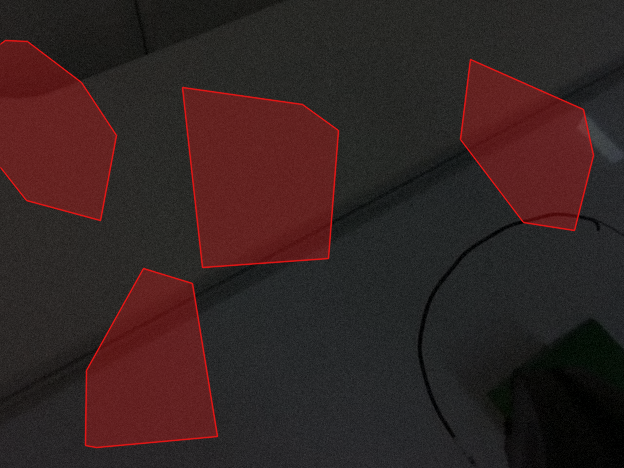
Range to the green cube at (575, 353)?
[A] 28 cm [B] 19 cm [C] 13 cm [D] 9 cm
A
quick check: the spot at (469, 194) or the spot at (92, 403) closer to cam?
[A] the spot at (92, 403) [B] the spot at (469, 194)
A
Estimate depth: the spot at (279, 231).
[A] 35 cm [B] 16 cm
A
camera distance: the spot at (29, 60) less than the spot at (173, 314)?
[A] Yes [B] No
B
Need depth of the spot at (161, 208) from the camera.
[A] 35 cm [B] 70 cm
A
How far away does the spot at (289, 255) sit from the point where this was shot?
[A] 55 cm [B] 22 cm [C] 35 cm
C
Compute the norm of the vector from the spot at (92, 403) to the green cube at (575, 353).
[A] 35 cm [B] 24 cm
B
